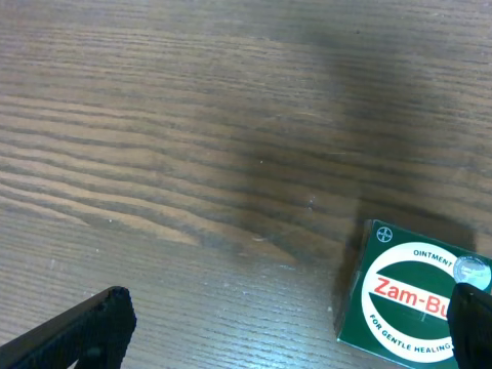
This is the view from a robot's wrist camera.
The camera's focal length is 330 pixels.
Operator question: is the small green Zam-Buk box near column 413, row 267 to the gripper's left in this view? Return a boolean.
False
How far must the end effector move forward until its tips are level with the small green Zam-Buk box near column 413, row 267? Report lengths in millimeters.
59
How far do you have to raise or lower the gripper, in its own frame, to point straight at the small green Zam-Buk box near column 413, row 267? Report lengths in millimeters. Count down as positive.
36
